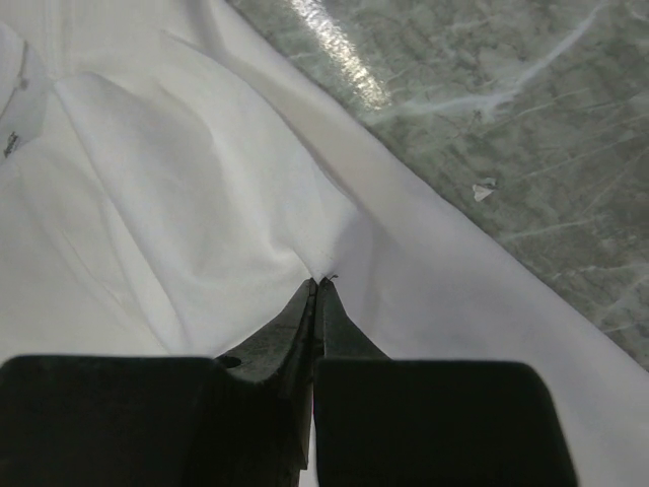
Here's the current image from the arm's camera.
Estimate, in the real 3D scene, the distance from the spot at pixel [440, 76] to the spot at pixel [605, 251]. Use centimeters. Round it. Leave out the unit.
12

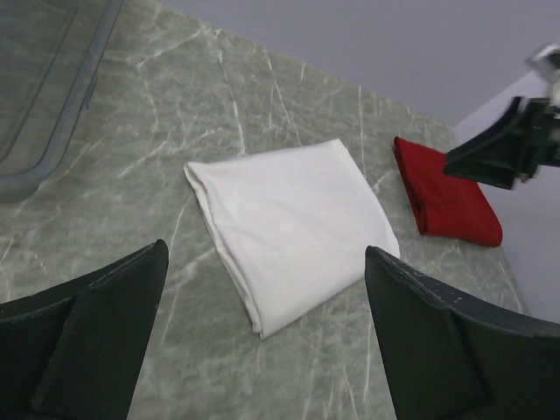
Estimate, in the real 3D scene, the distance from the spot at pixel [140, 225] to the spot at pixel [462, 259]. Use centimeters. Round it. Leave out the unit.
59

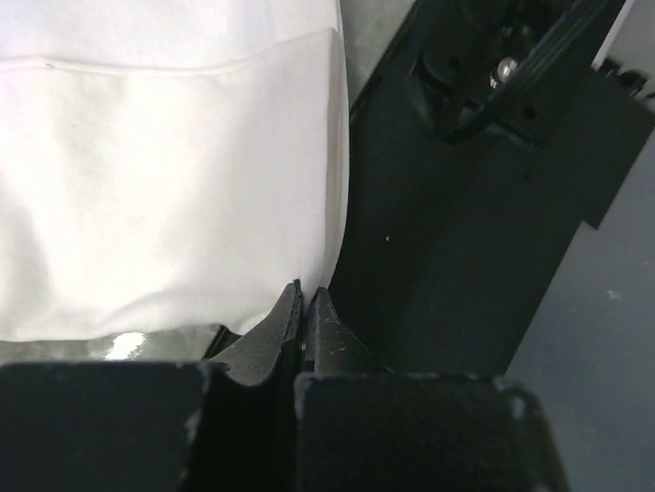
Estimate, in the real 3D scene, the distance from the spot at pixel [251, 45] to the spot at pixel [57, 336]. Use centimeters. Round it. Leave out the unit.
14

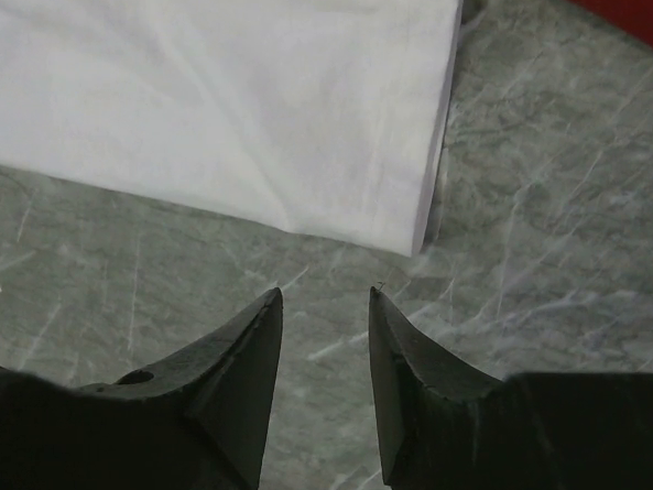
Estimate, in the real 3D scene, the distance from the spot at pixel [572, 159] to the spot at pixel [172, 87]. Use centimeters. Round it. Leave out the unit.
20

